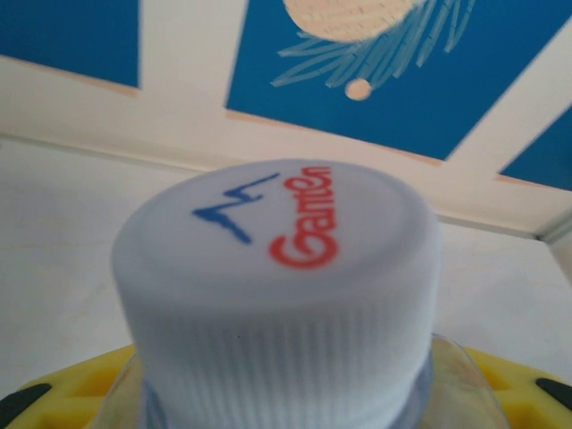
Q1. How far does the surface at (218, 79) lie from the point of view of this shot, in millimetres? Answer in JSON.
A1. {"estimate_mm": 507}

Q2. Find the distance between the surface at (206, 148) and the camera. (Unit: millimetres) Answer in JSON.
A2. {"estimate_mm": 603}

Q3. Let me know the depth of the surface at (45, 121). (Unit: millimetres) Answer in JSON.
A3. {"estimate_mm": 544}

Q4. I'd like the distance from the camera to the surface at (515, 164). (Unit: millimetres) Answer in JSON.
A4. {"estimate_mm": 669}

Q5. How far off is the surface at (81, 305) from the surface at (515, 164), in millimetres? Answer in JSON.
A5. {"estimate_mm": 759}

Q6. Can you see whether the surface at (81, 305) or the surface at (105, 96) is farther from the camera? Answer in JSON.
A6. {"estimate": "surface at (105, 96)"}

Q7. Need depth of the surface at (537, 104) from the camera. (Unit: millimetres) Answer in JSON.
A7. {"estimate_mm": 566}

